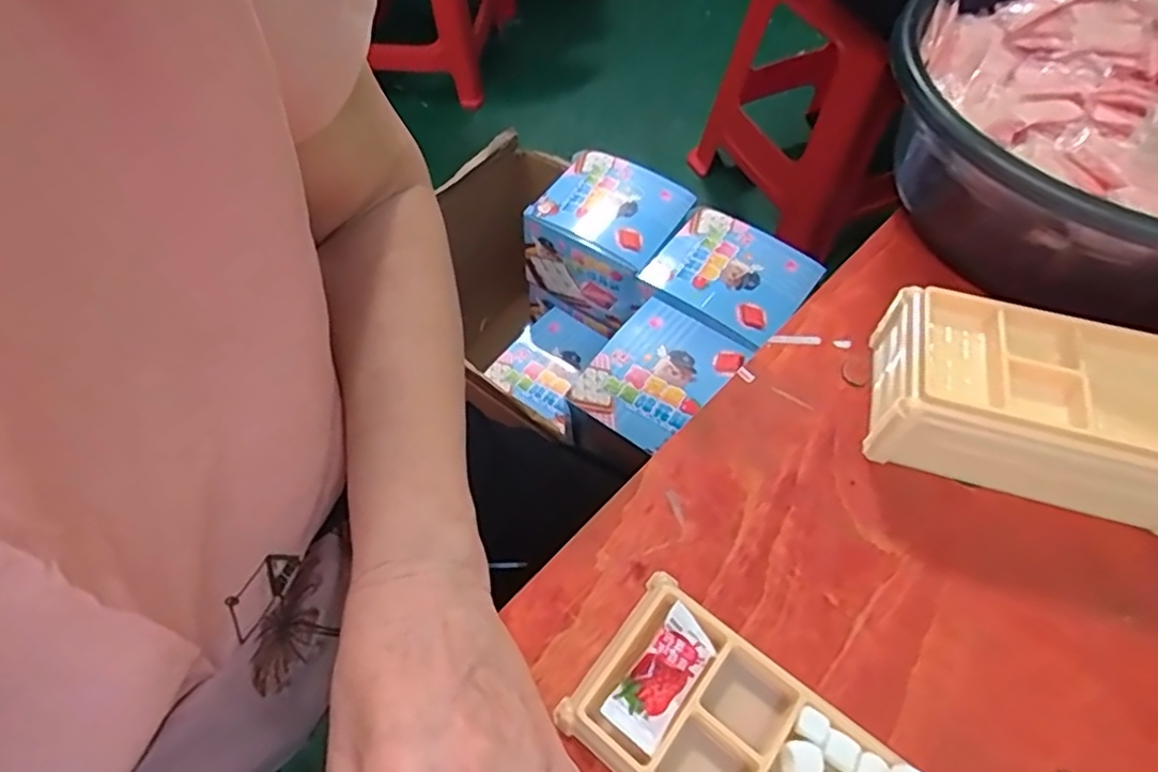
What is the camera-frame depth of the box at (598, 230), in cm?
88.2
